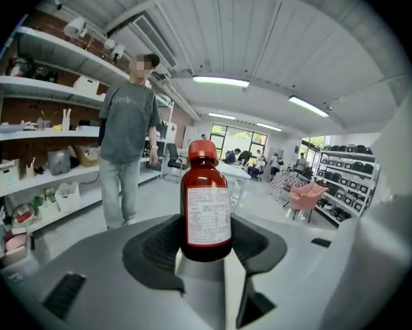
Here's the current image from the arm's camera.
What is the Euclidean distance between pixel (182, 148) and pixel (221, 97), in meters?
2.793m.
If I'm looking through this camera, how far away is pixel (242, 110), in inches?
139.5in.
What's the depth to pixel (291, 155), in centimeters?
474.3cm.
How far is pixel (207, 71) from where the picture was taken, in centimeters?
190.0cm.
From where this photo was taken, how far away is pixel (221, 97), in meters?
3.053m.
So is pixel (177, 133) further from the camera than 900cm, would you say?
No.
